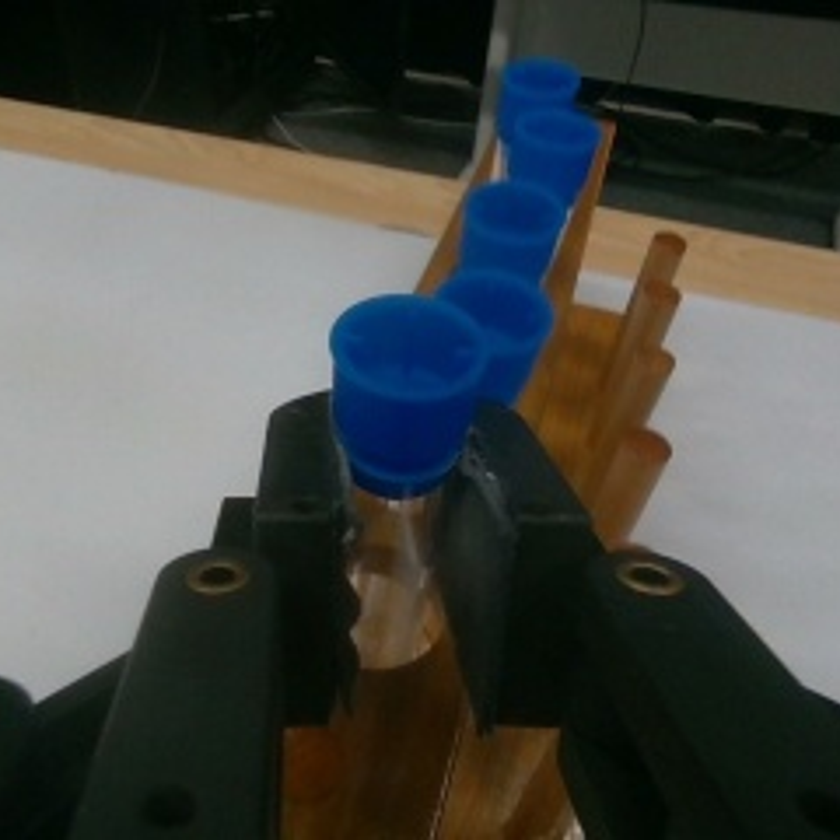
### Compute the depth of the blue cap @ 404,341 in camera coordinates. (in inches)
2.9 inches, roughly.

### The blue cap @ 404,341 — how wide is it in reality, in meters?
Probably around 0.013 meters.

